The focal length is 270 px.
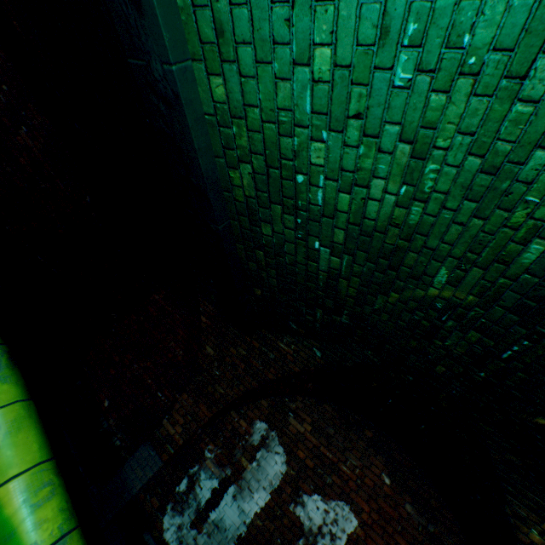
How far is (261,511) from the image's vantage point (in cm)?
379

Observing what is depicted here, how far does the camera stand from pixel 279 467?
411 cm

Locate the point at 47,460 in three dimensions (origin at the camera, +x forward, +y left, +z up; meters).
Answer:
(1.92, 1.59, -1.32)

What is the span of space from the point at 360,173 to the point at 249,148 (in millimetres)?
813

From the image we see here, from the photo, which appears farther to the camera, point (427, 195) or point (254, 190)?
point (254, 190)

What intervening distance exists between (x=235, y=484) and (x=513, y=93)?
5057 millimetres

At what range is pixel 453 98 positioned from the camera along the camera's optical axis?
4.00ft

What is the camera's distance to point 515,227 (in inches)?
54.9

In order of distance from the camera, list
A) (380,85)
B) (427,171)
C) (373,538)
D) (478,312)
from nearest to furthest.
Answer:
1. (380,85)
2. (427,171)
3. (478,312)
4. (373,538)

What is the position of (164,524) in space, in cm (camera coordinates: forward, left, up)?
(379, 150, -350)

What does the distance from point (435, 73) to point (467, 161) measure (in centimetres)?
43

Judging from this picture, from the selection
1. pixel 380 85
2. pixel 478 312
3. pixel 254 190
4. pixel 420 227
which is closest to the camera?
pixel 380 85

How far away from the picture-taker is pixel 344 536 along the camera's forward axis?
3.57 meters

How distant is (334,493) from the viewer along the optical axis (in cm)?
386

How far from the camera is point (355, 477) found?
3.96 metres

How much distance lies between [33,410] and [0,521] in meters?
0.64

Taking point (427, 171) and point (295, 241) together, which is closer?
point (427, 171)

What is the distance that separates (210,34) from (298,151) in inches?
31.6

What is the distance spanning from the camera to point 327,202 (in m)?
1.97

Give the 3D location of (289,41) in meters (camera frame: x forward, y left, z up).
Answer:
(1.40, -0.09, 1.18)

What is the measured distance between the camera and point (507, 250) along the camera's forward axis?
58.6 inches

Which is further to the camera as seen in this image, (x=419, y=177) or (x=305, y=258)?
(x=305, y=258)

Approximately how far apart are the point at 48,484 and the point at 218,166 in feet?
8.37
